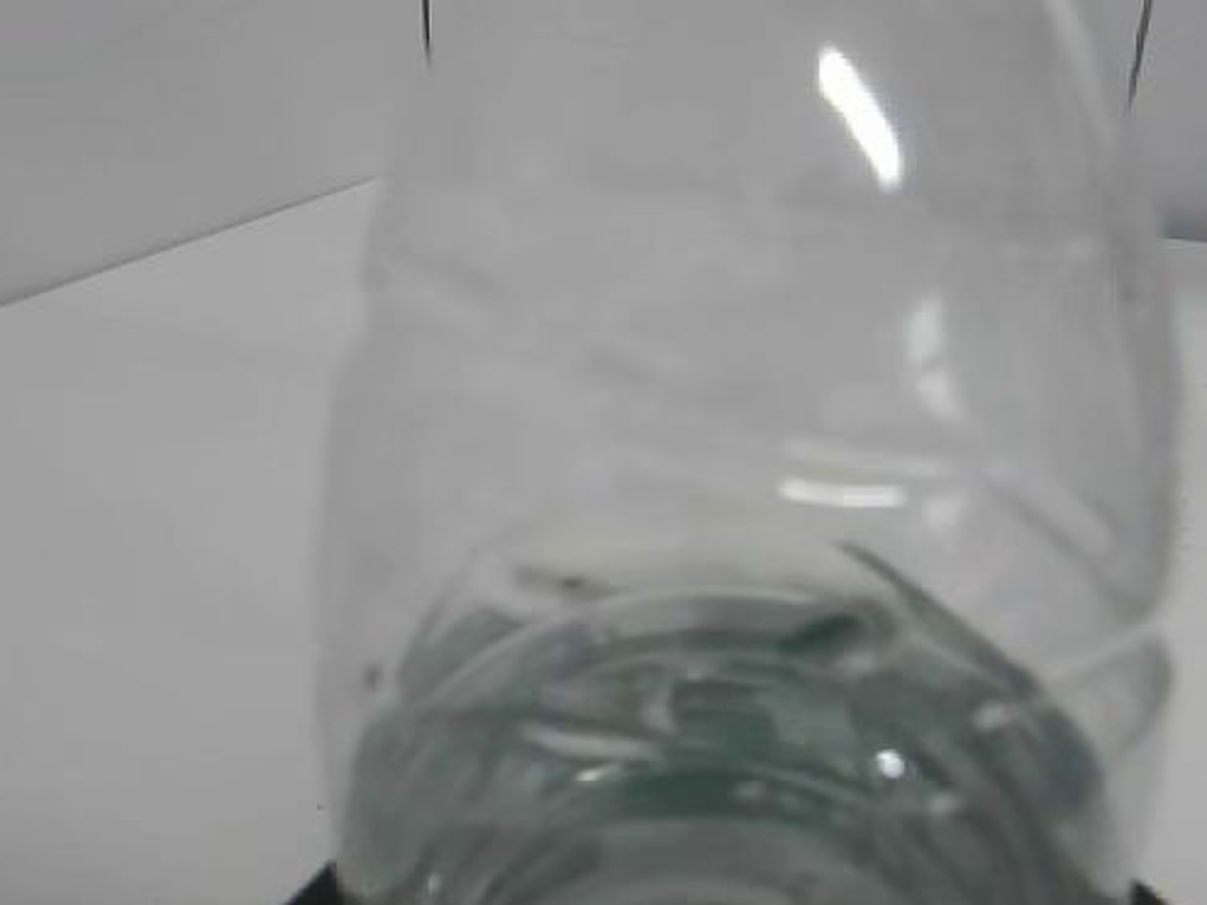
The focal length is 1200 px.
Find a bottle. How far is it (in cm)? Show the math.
Pixel: (749, 501)
Opposite edges: (323, 585), (1161, 585)
Apparent size = 1161 - 323 = 838 px
Physical size ≈ 19.9 cm
Distance = focal length × physical size / apparent size = 1200 × 19.9 / 838 = 28.5 cm
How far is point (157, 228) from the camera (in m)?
0.52
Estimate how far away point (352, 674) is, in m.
0.25
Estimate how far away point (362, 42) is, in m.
0.63
